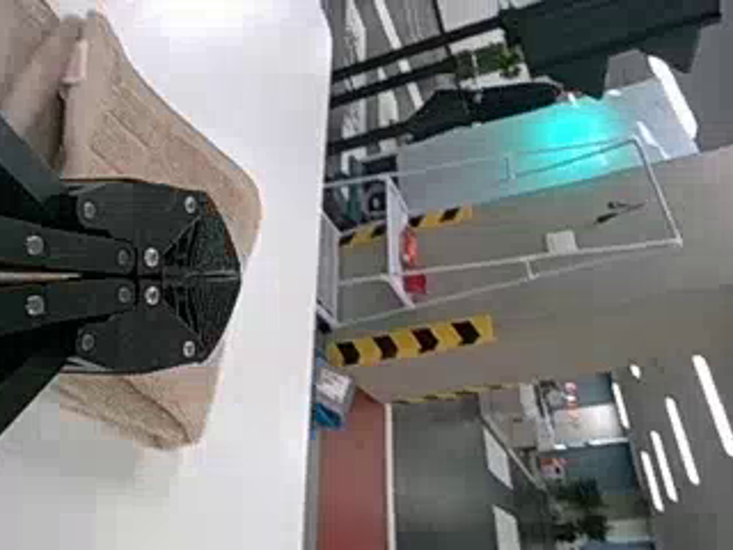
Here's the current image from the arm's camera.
The depth of the pale panel located at column 578, row 131 is 2.5 m.
The pale panel located at column 578, row 131 lies at a distance from the spot at column 681, row 156 of about 0.5 m.
Relative to the camera, the spot at column 681, row 156 sits at a depth of 2.2 m.
The spot at column 493, row 159 lies at roughly 2.4 m from the camera.
The segment joining the spot at column 340, row 418 and the spot at column 246, row 147 has a length of 1.8 m.
The photo places the spot at column 257, row 397 at a depth of 0.4 m.
